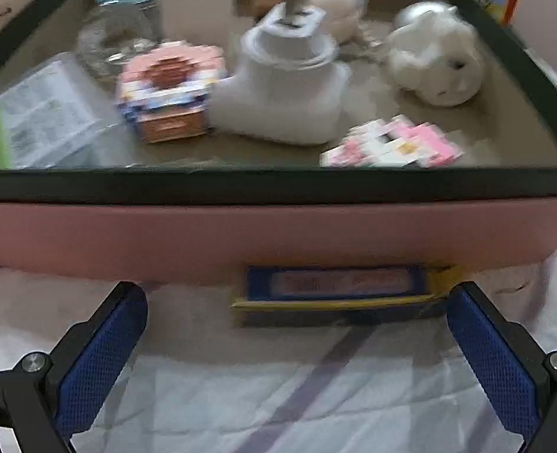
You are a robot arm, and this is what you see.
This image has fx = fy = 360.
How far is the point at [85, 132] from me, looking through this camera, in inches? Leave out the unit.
4.8
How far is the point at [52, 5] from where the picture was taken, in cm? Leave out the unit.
18.1
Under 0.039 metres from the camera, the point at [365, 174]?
no
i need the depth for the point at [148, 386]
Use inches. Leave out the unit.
4.2
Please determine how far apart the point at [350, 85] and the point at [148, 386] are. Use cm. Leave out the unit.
17.5
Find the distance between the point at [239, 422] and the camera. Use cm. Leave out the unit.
10.2
